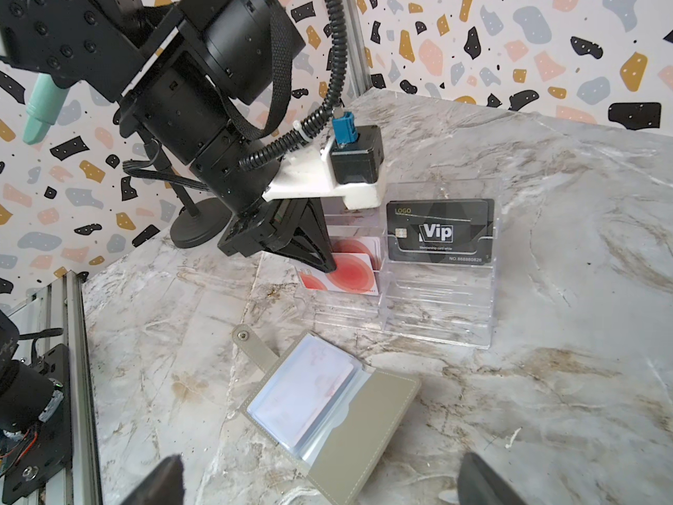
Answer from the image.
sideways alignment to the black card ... Right: 10.3 cm
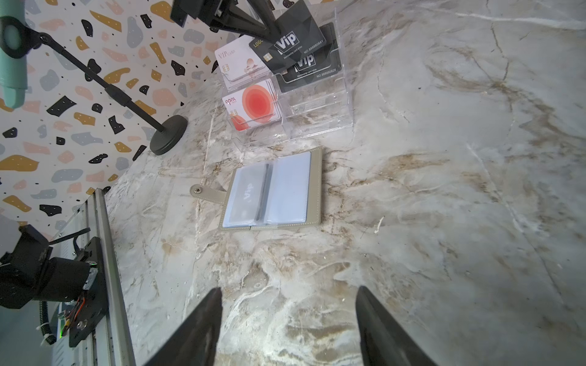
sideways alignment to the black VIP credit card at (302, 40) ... Right: 1.4 cm
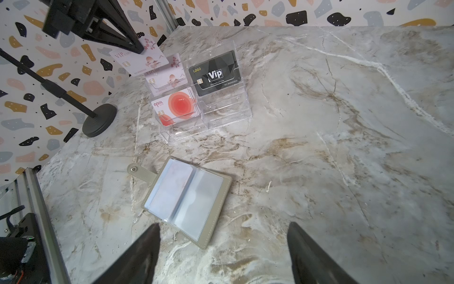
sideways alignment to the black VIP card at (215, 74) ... Left: 1.9 cm
